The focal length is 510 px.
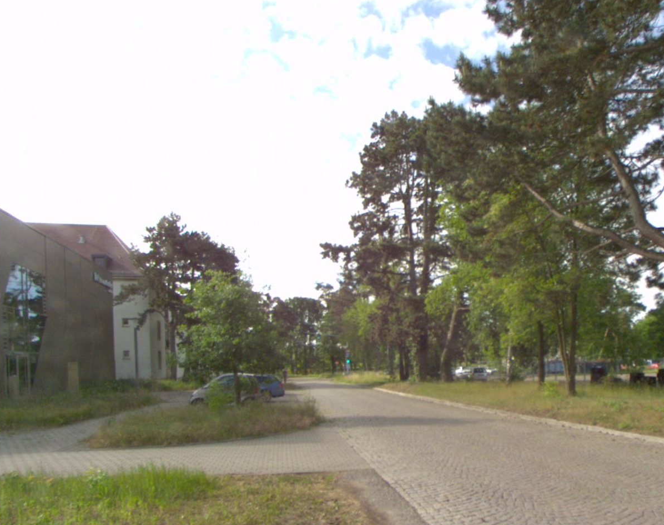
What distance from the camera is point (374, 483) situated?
6939 millimetres

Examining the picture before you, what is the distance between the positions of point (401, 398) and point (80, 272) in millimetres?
25919

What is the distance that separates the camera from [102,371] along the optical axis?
42.2 m

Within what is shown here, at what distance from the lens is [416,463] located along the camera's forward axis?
8.18 meters

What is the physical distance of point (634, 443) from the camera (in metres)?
9.07

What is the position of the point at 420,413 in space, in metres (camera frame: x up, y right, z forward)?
(-5.43, 3.26, 17.56)

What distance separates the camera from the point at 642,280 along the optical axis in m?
15.7

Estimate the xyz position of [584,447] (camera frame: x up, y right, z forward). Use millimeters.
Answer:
(-3510, 4934, 8733)

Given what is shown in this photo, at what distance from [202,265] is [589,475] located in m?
50.1

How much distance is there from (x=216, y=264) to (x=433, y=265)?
3071cm

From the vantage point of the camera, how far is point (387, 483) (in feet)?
22.3

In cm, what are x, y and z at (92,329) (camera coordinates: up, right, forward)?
(-536, -1747, 4102)

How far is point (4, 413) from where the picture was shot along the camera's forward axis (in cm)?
1605

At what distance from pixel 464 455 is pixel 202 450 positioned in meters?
5.74

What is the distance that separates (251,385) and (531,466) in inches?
496

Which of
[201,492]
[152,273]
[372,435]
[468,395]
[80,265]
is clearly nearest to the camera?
[201,492]

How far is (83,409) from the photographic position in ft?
58.0

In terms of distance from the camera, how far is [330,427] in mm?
14710

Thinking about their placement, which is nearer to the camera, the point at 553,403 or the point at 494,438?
the point at 494,438

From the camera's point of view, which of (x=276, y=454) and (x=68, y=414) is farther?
(x=68, y=414)

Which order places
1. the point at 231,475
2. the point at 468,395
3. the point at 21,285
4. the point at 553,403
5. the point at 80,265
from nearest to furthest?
the point at 231,475
the point at 553,403
the point at 468,395
the point at 21,285
the point at 80,265

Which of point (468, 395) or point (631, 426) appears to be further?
point (468, 395)

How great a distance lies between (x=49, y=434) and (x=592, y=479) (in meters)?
14.0
